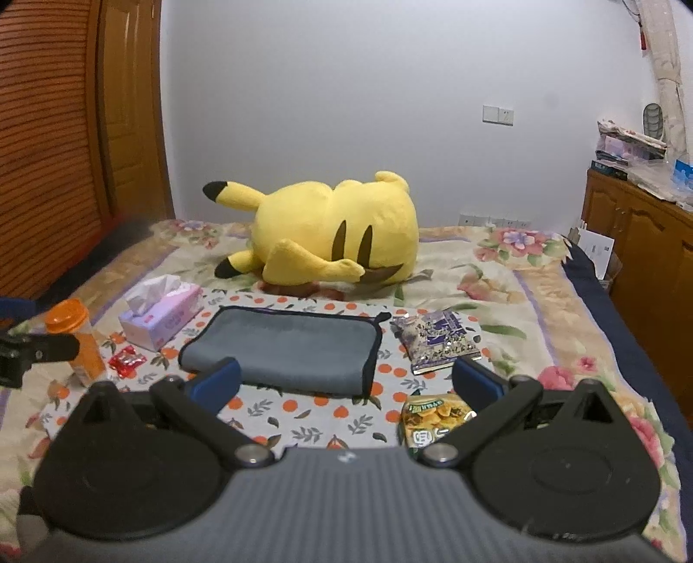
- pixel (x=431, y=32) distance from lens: 1.24 m
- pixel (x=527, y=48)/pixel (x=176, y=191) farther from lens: pixel (x=176, y=191)
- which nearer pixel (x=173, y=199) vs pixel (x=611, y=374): pixel (x=611, y=374)
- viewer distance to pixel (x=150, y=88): 1.44 m
